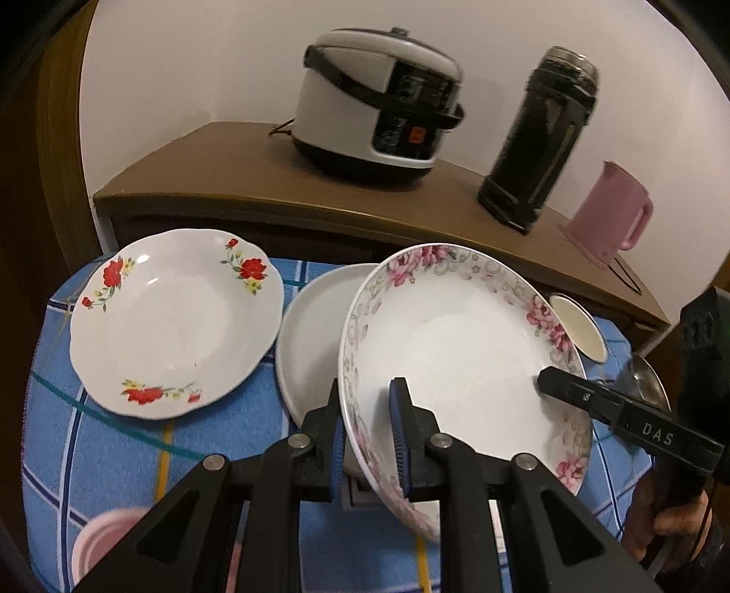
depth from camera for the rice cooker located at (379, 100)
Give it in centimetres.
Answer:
The depth is 24 cm.
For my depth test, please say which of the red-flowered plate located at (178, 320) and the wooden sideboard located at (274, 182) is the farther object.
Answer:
The wooden sideboard is more distant.
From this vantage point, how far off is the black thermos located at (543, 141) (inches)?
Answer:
Maybe 12 in.
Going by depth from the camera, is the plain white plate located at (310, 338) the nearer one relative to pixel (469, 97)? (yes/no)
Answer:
Yes.
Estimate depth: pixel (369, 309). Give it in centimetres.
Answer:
I'd estimate 14 cm.
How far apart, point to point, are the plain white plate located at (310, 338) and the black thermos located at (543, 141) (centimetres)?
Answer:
40 cm
